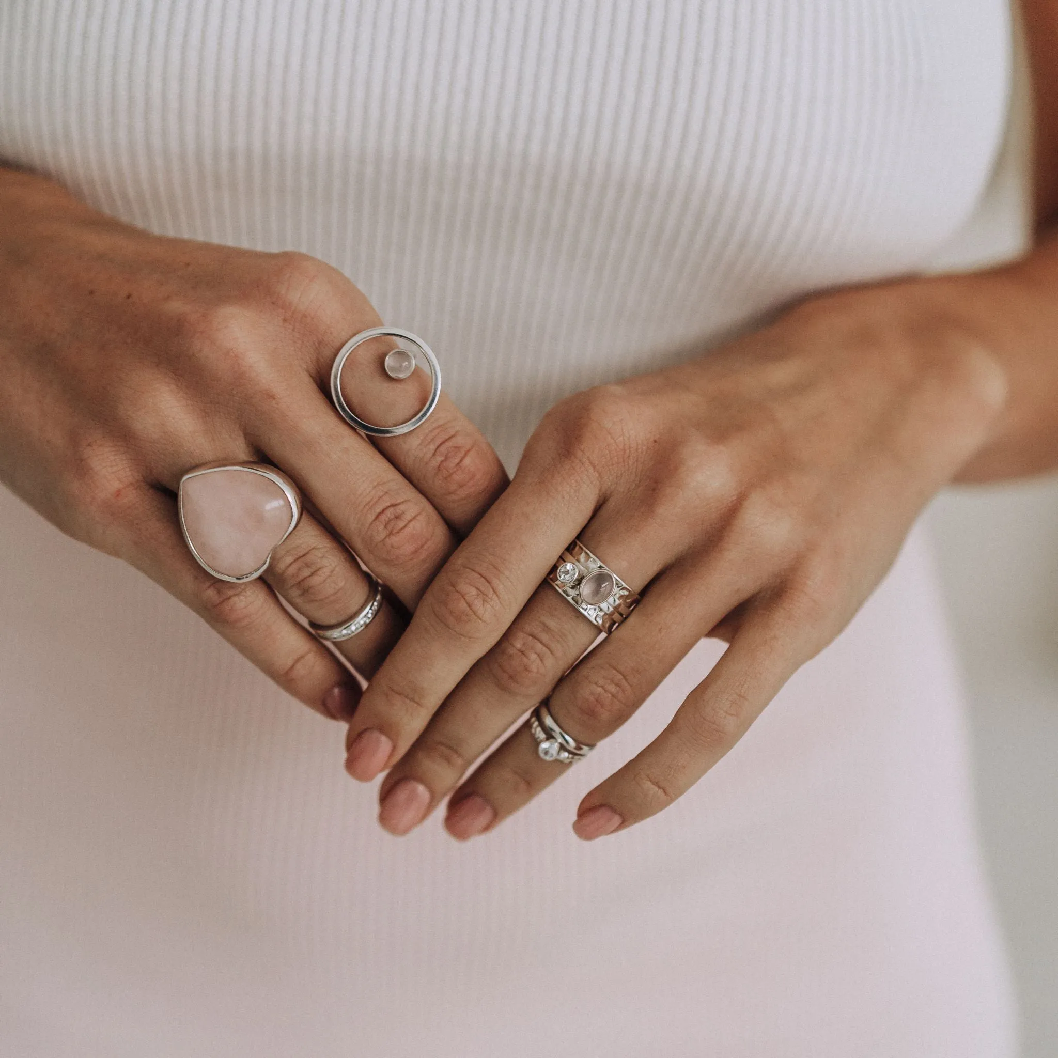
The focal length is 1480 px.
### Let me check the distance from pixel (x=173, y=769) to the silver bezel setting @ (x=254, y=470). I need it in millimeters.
109 millimetres

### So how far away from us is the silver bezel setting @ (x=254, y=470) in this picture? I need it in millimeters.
299 millimetres

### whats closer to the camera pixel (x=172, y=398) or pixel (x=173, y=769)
pixel (x=172, y=398)

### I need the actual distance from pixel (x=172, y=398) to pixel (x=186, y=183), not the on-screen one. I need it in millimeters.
74 millimetres

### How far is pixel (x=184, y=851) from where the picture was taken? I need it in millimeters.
372 millimetres

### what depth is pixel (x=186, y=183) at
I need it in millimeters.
348 millimetres

